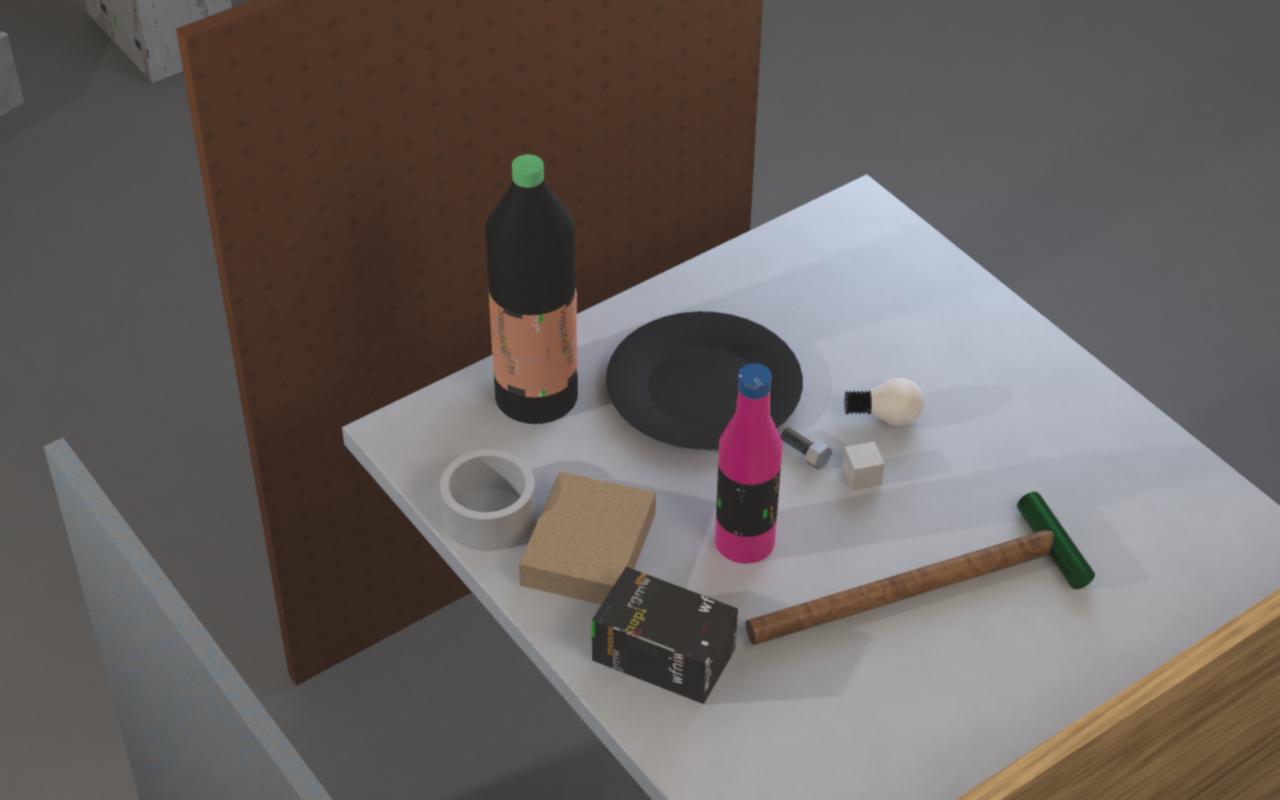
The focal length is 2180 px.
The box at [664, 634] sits 2.0 m from the camera.
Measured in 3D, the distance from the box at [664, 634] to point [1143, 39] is 2.3 m.
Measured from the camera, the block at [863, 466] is 2.2 m away.
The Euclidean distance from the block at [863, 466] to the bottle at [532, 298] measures 0.4 m.
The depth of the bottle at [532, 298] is 2.1 m.
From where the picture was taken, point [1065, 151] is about 3.7 m away.
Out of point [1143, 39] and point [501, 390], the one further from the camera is point [1143, 39].
